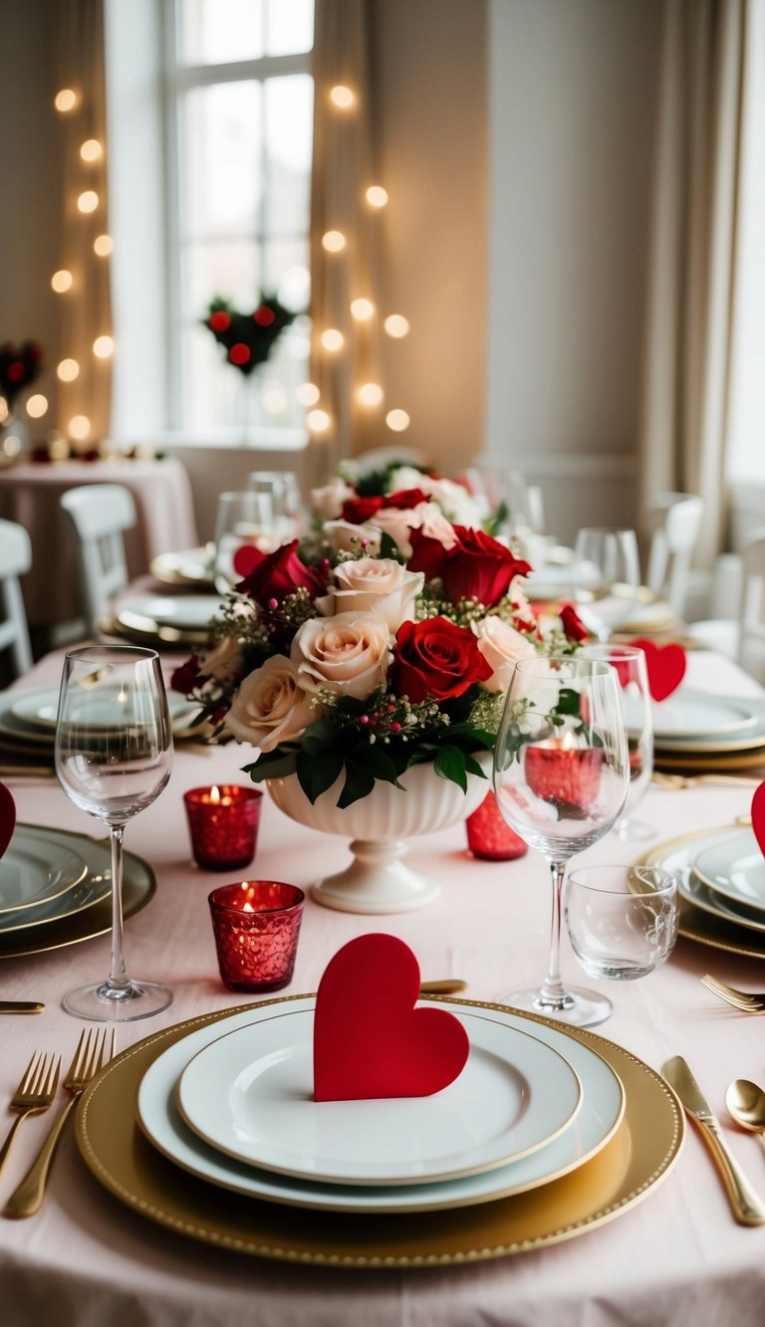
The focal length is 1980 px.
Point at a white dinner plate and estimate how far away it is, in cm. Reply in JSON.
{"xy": [384, 1199], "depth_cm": 100.7}
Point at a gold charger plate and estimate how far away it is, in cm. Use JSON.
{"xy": [379, 1234], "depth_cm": 100.4}
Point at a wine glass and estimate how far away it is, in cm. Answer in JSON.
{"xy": [561, 789], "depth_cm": 125.4}
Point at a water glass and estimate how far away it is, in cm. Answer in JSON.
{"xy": [622, 919], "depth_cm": 127.9}
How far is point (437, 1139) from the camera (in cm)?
107.2
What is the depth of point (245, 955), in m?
1.30
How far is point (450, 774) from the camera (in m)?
1.39
